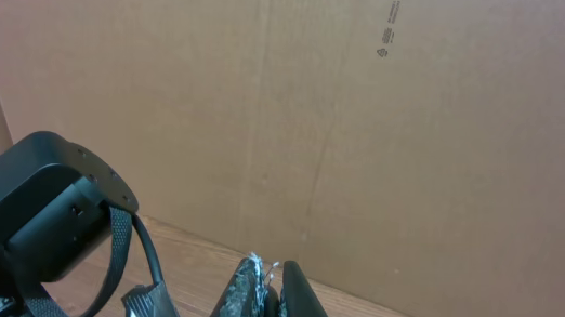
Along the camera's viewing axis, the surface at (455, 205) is 58.4 cm out.
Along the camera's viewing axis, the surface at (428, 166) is 56.5 cm out.
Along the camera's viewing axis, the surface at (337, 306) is 73.9 cm out.
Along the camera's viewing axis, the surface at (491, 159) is 52.4 cm out.
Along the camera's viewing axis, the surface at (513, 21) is 42.8 cm out.
